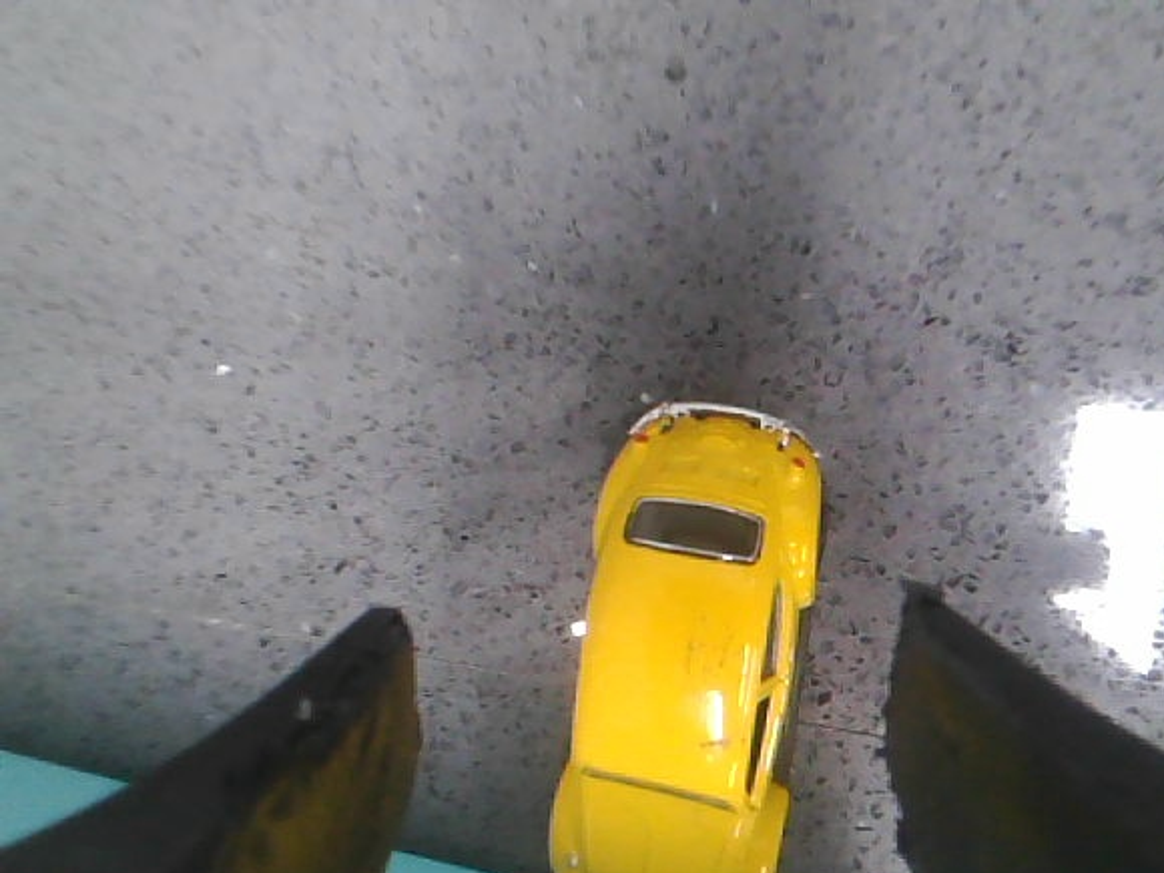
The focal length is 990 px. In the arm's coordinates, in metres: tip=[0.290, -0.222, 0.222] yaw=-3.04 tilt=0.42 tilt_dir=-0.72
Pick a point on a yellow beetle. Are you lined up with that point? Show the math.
Yellow beetle: at (671, 807)
Going straight down, the gripper lands at: (724, 623)
Error right in the picture: about -0.007 m
Error up in the picture: about -0.033 m
Picture right, in the arm's axes = (cos(yaw), sin(yaw)) = (cos(-3.04), sin(-3.04)) = (-0.995, -0.101)
Picture up, in the arm's axes = (-sin(yaw), cos(yaw)) = (0.101, -0.995)
Move = error right * picture right + error up * picture up = -0.007 * (-0.995, -0.101) + (-0.033) * (0.101, -0.995) = (0.004, 0.034) m
New position = tip + move = (0.290, -0.222) + (0.004, 0.034) = (0.294, -0.188) m
Length of the move = sqrt(0.004^2 + 0.034^2) = 0.034 m
Lined up (within 0.02 m)? 0.034 >= 0.02, so no
